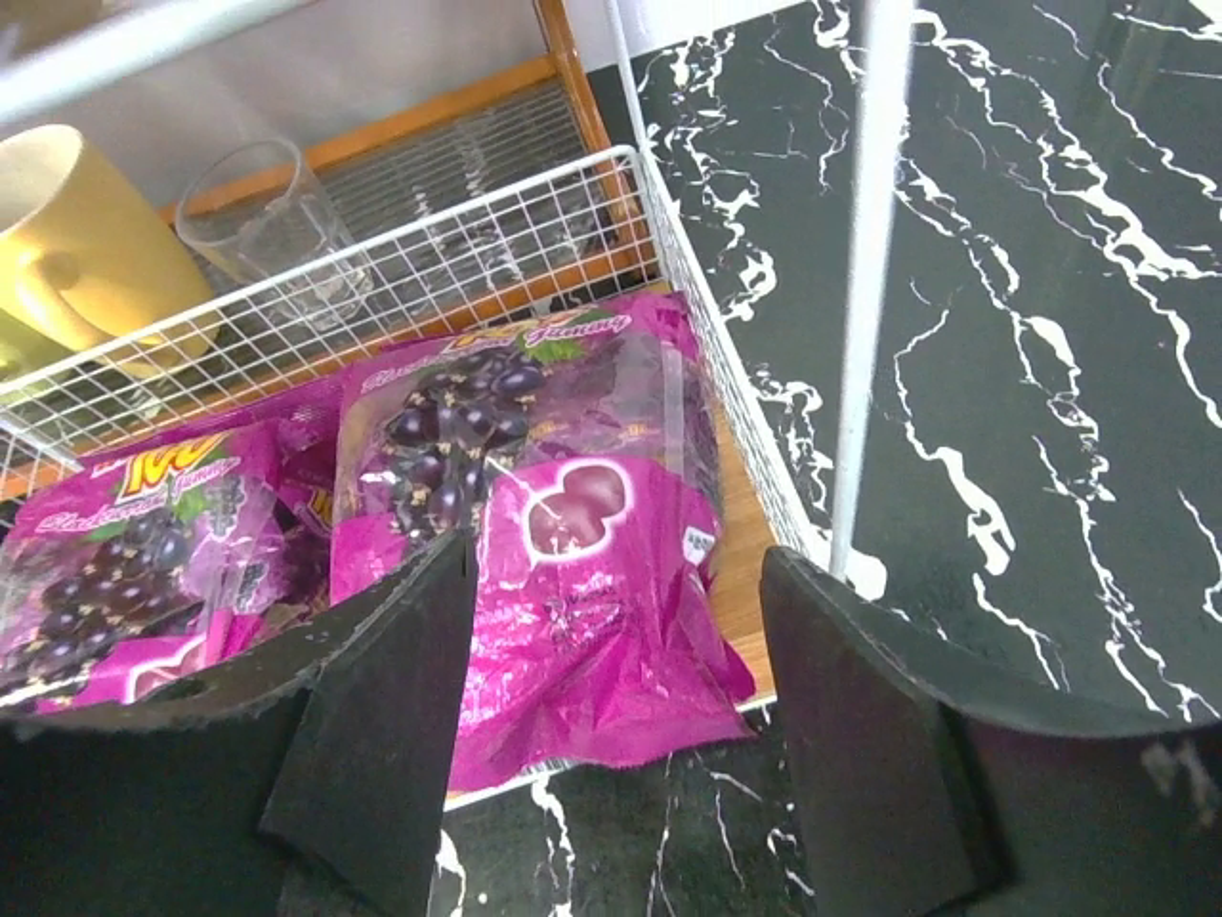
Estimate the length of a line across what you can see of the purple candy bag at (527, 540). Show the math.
True size ≈ 13.6 cm
Endpoints: (494, 328), (561, 757)
Apparent size = √((561 − 494)² + (757 − 328)²) = 434 px
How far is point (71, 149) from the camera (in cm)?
32.9
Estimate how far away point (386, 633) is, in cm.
9.7
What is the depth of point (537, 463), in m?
0.208
